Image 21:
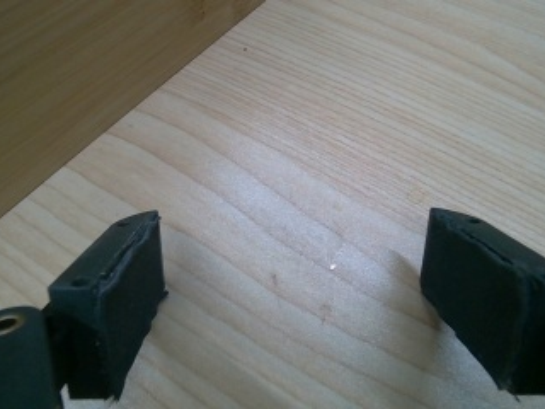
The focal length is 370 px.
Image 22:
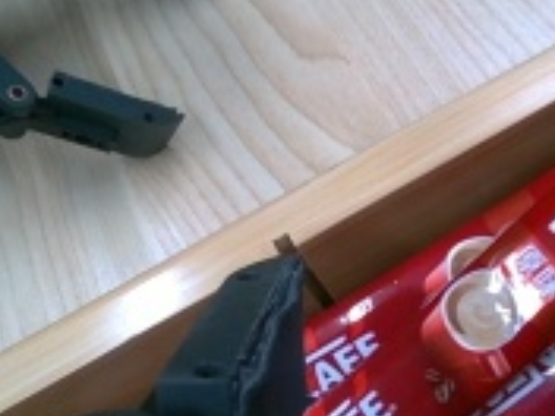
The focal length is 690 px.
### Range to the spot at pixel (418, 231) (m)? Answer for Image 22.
0.144m, roughly.

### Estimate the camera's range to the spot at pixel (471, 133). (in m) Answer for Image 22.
The depth is 0.131m.

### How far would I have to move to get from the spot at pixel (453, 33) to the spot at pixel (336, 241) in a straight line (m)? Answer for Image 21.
Just about 0.115m.

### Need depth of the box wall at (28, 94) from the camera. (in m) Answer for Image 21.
Approximately 0.098m.

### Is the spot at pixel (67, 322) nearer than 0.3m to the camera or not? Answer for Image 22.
yes

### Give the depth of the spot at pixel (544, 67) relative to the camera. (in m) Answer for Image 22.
0.132m from the camera.

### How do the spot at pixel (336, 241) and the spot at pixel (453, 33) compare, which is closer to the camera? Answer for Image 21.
The nearer one is the spot at pixel (336, 241).

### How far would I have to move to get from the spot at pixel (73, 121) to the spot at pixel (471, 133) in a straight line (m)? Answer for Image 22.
About 0.137m, straight-line.

